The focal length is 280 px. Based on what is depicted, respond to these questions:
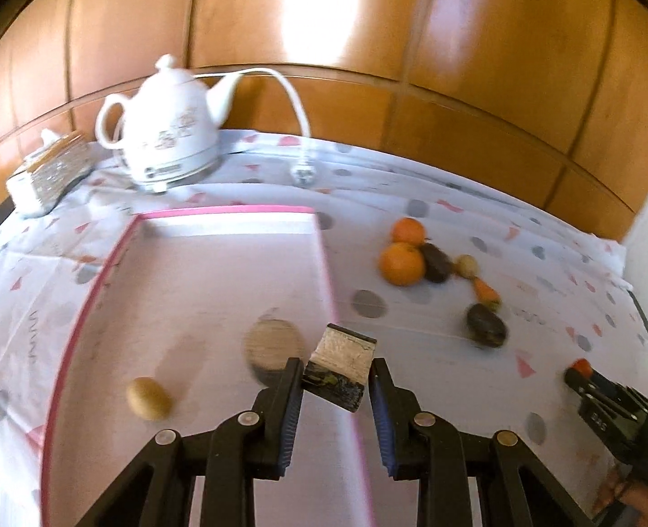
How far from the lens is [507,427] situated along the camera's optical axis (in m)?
0.149

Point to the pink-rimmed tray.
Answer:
[192,266]

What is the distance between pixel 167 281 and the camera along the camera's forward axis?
0.211 m

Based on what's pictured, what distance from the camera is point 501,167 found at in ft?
1.439

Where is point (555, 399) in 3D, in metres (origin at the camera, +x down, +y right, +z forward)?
(0.121, 0.218, 0.170)

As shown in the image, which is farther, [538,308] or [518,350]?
[538,308]

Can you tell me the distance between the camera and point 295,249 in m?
0.260

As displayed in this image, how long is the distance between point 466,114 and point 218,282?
0.471 metres

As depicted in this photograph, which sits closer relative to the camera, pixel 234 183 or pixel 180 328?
pixel 180 328

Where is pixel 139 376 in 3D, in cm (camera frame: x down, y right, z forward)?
(7.2, -12.6, 14.6)

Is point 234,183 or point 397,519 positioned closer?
point 397,519

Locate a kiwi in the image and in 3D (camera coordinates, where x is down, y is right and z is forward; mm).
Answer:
(148, 398), at (72, -100, 120)

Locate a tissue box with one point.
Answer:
(50, 174)

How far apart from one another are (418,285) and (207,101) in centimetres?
35.9

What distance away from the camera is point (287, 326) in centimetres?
16.3

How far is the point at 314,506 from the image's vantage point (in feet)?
0.348

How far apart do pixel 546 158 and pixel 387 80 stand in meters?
0.352

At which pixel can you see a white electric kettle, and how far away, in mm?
(170, 126), 287 mm

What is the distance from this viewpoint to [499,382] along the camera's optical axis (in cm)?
18.1

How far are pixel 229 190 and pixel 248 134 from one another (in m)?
0.173

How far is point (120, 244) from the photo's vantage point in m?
0.207
